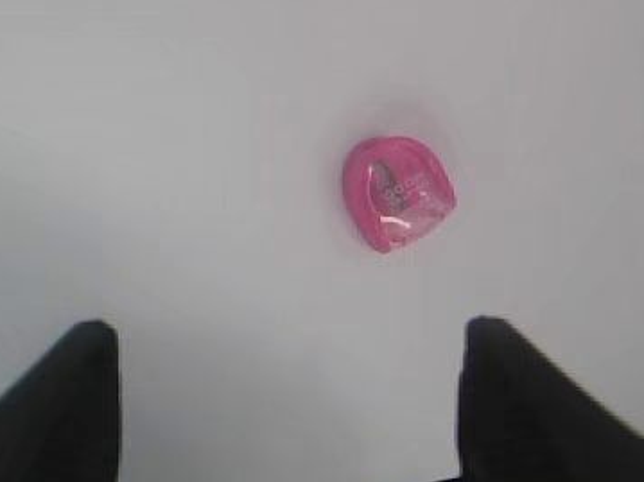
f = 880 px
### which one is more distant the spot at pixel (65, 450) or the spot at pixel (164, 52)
the spot at pixel (164, 52)

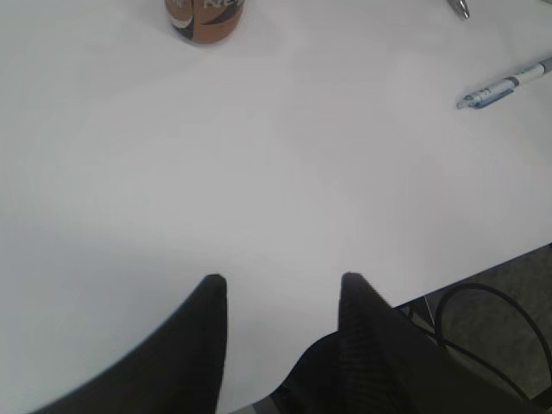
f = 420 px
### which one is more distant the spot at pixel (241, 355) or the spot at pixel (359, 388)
the spot at pixel (241, 355)

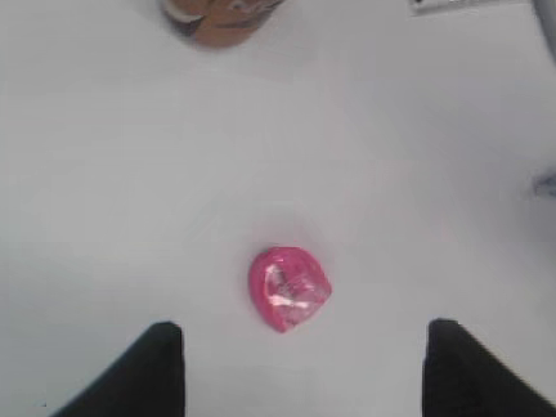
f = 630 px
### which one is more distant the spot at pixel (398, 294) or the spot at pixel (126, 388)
the spot at pixel (398, 294)

